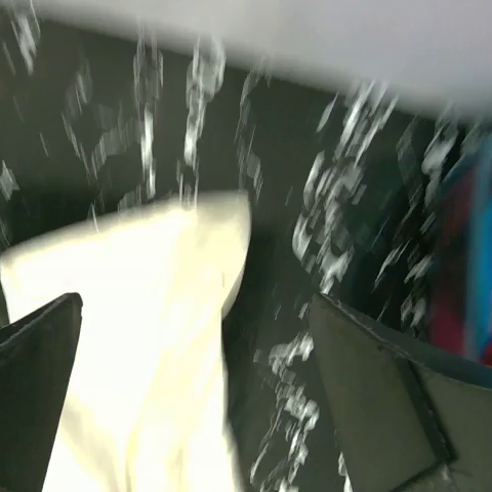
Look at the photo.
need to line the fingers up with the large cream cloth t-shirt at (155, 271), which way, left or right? left
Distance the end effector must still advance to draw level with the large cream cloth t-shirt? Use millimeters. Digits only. 94
